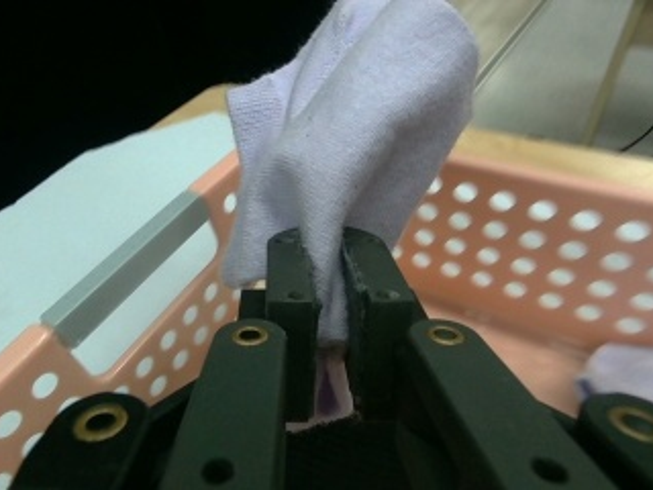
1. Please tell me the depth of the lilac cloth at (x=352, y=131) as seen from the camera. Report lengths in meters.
Roughly 0.09 meters.
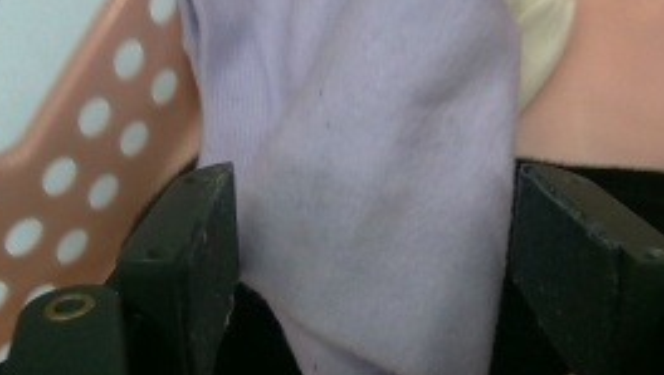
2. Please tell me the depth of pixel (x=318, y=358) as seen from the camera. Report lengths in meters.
Roughly 0.09 meters.
